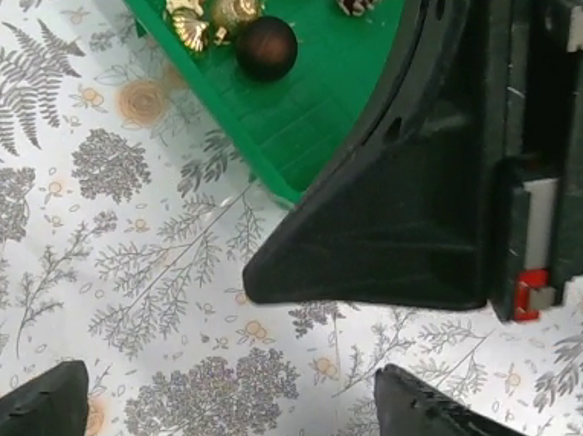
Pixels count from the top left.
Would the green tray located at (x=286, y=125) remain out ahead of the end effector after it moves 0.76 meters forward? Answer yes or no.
No
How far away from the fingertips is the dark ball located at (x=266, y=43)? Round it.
Around 0.36 meters
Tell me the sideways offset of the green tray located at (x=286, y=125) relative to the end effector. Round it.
Right 0.04 meters
